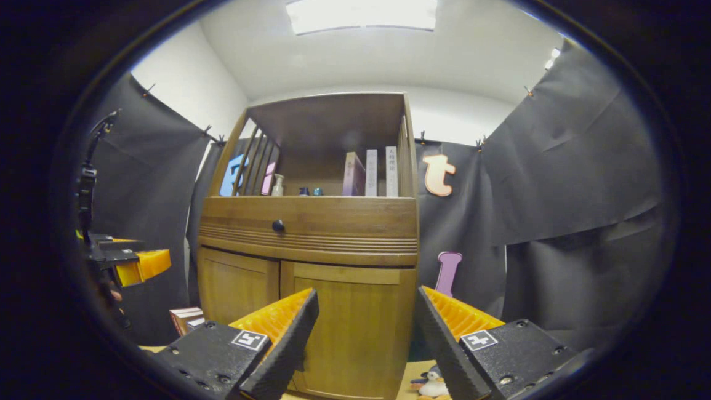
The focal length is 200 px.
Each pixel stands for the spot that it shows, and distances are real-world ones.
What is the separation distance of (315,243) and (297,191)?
51.0 centimetres

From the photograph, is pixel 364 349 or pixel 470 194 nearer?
pixel 364 349

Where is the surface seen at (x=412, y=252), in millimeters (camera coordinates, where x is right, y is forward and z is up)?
(106, 346, -111)

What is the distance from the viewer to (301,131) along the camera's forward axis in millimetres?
765

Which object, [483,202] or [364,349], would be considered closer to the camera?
[364,349]

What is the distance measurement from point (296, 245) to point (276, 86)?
2.570 m

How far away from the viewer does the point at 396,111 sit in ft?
2.072

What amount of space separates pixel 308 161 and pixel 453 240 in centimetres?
84.7

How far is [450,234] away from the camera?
0.918m

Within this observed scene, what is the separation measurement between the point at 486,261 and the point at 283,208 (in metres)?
1.012

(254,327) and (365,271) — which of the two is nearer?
(254,327)

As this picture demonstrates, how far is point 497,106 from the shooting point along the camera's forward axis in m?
1.749

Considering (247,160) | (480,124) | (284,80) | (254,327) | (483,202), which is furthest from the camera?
(284,80)

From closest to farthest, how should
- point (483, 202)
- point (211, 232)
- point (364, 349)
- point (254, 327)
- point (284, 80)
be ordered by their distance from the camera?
point (254, 327) → point (364, 349) → point (211, 232) → point (483, 202) → point (284, 80)

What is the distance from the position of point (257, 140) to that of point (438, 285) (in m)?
1.122

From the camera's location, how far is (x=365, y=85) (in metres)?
2.052

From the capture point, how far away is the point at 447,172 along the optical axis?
40.37 inches

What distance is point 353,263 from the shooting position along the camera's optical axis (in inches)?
13.76

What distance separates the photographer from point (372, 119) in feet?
2.257

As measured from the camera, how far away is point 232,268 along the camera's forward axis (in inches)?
14.65

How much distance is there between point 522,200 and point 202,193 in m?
1.687

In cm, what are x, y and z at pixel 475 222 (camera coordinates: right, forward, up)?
(65.8, 93.4, -13.1)

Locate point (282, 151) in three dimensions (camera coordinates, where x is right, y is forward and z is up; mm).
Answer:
(-367, 916, 277)
